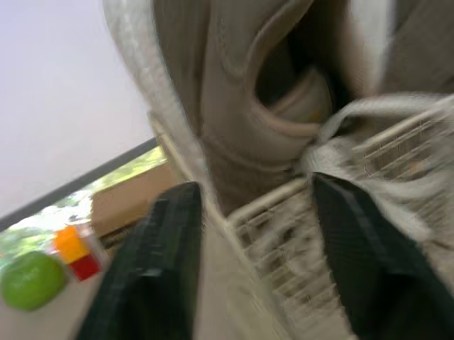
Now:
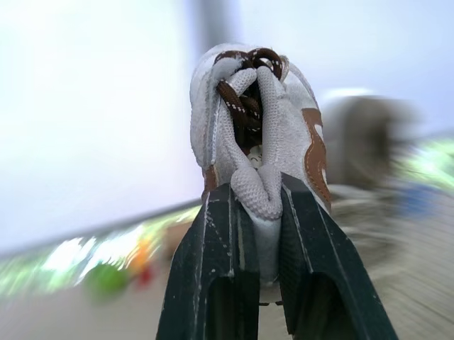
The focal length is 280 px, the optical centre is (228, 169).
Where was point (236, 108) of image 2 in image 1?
moved
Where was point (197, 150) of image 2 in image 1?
moved
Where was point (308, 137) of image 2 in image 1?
moved
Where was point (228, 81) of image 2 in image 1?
moved
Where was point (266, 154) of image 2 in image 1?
moved
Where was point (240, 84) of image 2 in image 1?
moved
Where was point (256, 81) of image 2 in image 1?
moved
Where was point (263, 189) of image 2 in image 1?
moved
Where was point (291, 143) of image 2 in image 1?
moved
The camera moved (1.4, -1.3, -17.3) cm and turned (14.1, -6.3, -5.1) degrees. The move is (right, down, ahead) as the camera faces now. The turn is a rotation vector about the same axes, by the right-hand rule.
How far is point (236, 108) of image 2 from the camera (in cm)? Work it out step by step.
In image 1: it moved, so can't triangulate
Depth ≈ 9.8 cm
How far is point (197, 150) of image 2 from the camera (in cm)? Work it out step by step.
In image 1: it moved, so can't triangulate
Depth ≈ 11.2 cm
